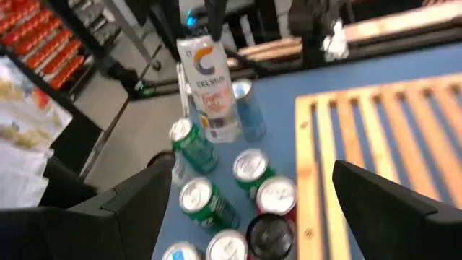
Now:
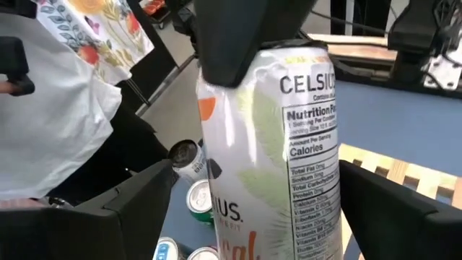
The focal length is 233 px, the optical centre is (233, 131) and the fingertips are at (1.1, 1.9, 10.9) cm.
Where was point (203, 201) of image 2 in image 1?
[198, 198]
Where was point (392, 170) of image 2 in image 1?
[338, 98]
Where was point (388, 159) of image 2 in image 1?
[332, 94]
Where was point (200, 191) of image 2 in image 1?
[191, 191]
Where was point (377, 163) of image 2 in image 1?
[327, 98]
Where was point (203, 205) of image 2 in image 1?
[199, 201]
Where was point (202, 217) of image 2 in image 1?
[201, 215]
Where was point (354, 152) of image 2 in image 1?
[309, 99]
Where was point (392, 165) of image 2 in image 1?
[337, 95]
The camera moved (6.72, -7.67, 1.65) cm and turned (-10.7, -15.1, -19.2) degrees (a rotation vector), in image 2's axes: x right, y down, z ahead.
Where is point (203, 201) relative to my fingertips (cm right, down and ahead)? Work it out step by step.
Same point in image 1: (198, 198)
Lens distortion: small
Without the rotation = (198, 198) rotated by (10.7, 15.1, 19.2) degrees = (247, 148)
Shift in y = 148 − 201 = -53 px
Pixels from centre = 148 − 131 = 17 px
Depth = (focal length × move down − pixels from centre × move ahead) / shift = (233 × (-7.67) − 17 × 1.65) / (-53) = (-1787.11 − 28.05) / (-53) = -1815.16 / (-53) = 34.2 cm
Right of the camera = (x − centre x) × depth / focal length = (203 − 233) × 34.2 / 233 = -4.4 cm
Down from the camera = (y − centre y) × depth / focal length = (201 − 131) × 34.2 / 233 = 10.3 cm
Offset = (right, down, depth) − fingertips = (-4.4, 10.3, 34.2) − (1.1, 1.9, 10.9) = (-5.5, 8.4, 23.3) cm
Would closing now pinch that exact spot? no
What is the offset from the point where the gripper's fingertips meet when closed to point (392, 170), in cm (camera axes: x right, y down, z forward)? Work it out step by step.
Same point in image 1: (338, 98)
Lens distortion: small
Without the rotation = (338, 98) rotated by (10.7, 15.1, 19.2) degrees = (444, 99)
Shift in y = 99 − 170 = -71 px
Pixels from centre = 99 − 131 = -32 px
Depth = (focal length × move down − pixels from centre × move ahead) / shift = (233 × (-7.67) − (-32) × 1.65) / (-71) = (-1787.11 − (-52.8)) / (-71) = -1734.31 / (-71) = 24.4 cm
Right of the camera ≈ 16.8 cm
Down from the camera ≈ 4.2 cm
Offset = (right, down, depth) − fingertips = (16.8, 4.2, 24.4) − (1.1, 1.9, 10.9) = (15.7, 2.3, 13.5) cm
Would closing now pinch that exact spot? no
